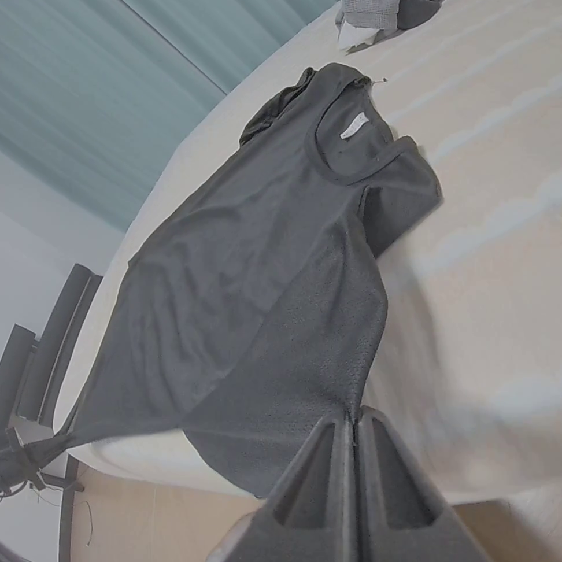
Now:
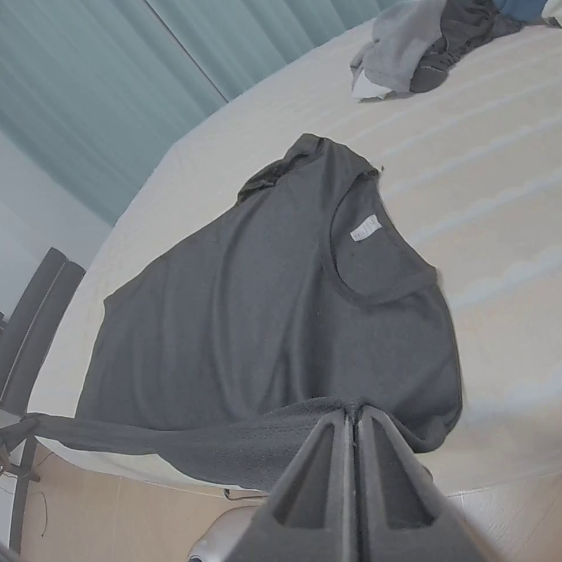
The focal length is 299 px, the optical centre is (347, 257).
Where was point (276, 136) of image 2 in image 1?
hidden
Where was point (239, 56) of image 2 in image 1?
[233, 46]
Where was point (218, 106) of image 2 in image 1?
[219, 99]
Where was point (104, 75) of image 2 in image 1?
[103, 87]
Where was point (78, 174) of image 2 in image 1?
[93, 189]
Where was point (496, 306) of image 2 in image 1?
[533, 236]
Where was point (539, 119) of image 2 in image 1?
[551, 20]
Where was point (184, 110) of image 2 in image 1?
[187, 109]
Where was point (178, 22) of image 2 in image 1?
[167, 22]
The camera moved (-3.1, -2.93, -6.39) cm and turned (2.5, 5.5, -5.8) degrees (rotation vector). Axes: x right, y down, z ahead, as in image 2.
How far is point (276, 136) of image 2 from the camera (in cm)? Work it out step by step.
Same point in image 1: hidden, so can't triangulate
Estimated depth ≈ 59.9 cm
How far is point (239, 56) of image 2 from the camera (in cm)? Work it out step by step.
Same point in image 1: (233, 46)
Lens distortion: too large to triangulate
Estimated depth ≈ 137.2 cm
